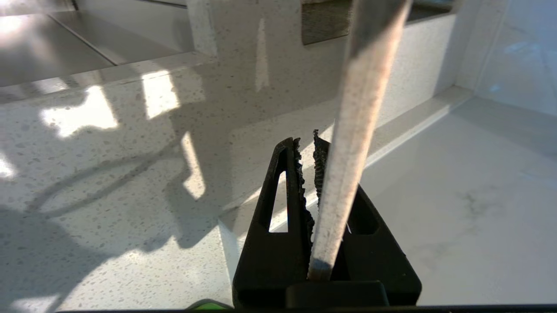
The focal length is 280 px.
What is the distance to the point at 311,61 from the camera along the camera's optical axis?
0.281 metres

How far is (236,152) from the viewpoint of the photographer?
27.2 cm

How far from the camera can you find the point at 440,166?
1.256ft

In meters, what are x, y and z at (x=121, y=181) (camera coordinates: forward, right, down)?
(0.215, -0.120, 0.018)

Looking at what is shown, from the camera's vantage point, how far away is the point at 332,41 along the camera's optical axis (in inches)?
11.46

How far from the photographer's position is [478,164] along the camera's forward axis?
0.387 metres

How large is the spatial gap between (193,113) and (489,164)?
0.401 m

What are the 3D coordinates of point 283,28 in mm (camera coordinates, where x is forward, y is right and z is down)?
(243, 5, -113)

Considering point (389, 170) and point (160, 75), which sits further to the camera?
point (389, 170)

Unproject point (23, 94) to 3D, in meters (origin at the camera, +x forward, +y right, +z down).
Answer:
(0.166, -0.151, -0.038)

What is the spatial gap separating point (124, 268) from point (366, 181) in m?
0.284

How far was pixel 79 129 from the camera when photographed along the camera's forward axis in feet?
0.599

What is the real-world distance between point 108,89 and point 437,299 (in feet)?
0.984

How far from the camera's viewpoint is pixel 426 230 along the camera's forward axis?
0.293 meters

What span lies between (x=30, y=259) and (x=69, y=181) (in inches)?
2.60

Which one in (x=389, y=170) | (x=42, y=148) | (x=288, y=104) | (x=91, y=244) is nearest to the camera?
(x=42, y=148)

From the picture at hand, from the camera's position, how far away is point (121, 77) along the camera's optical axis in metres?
0.185

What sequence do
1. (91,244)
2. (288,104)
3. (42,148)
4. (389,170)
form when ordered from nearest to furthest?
(42,148)
(91,244)
(288,104)
(389,170)

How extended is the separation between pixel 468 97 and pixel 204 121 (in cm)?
58.4

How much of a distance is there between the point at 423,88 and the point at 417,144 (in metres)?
0.138

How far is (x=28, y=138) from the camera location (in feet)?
0.563

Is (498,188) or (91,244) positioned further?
(498,188)

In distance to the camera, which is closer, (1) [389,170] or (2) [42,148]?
(2) [42,148]
